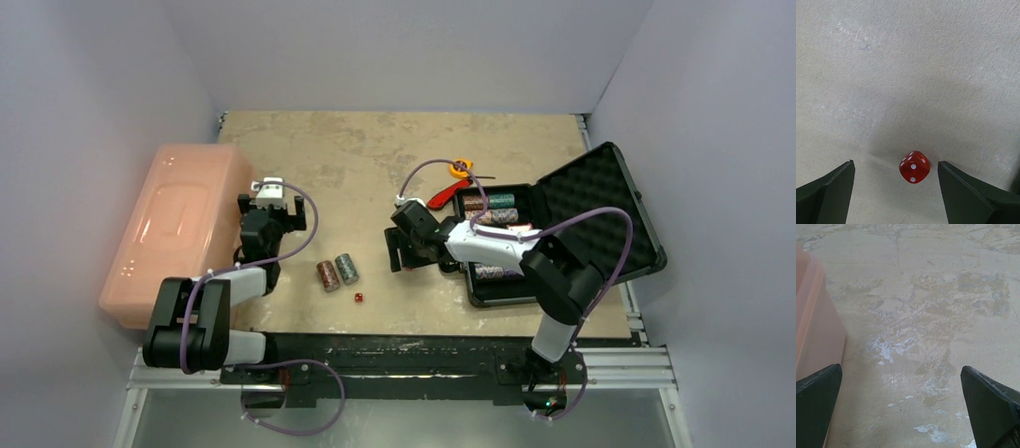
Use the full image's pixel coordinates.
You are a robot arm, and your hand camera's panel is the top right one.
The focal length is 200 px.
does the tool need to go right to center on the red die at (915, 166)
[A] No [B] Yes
B
